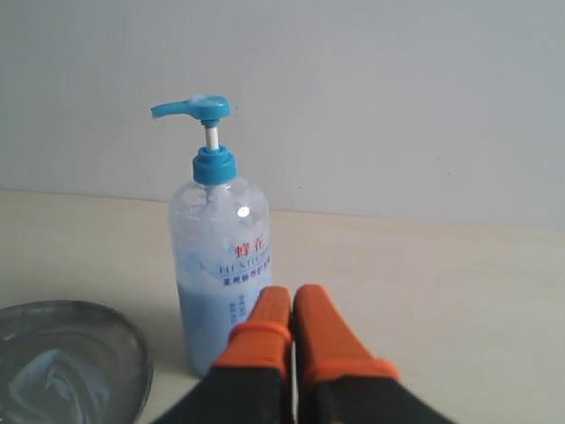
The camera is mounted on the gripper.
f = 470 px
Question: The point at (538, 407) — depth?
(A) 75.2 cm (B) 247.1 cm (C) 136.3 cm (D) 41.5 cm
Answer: (D)

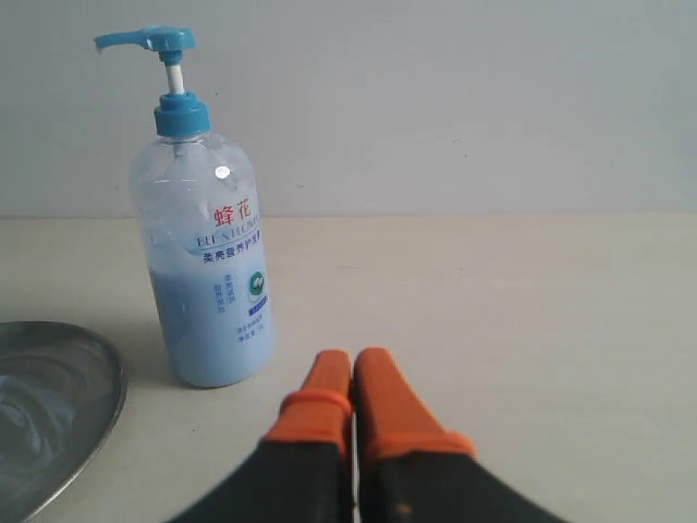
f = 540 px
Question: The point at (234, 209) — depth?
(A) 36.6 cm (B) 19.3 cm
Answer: (A)

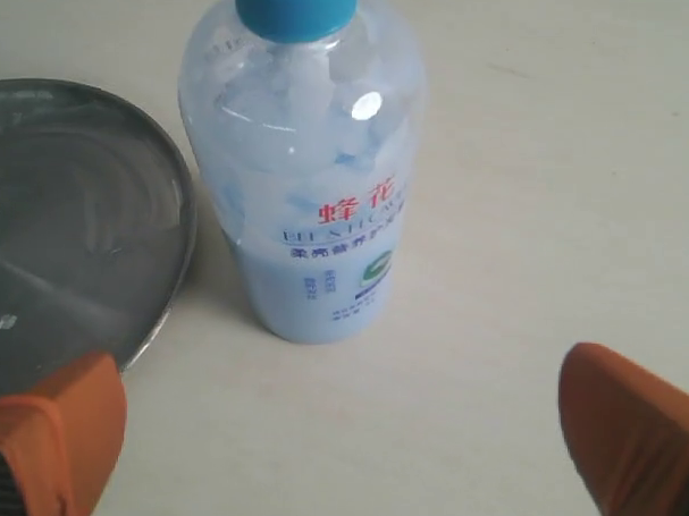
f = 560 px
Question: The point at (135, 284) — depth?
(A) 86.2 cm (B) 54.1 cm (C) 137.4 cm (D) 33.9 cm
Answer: (D)

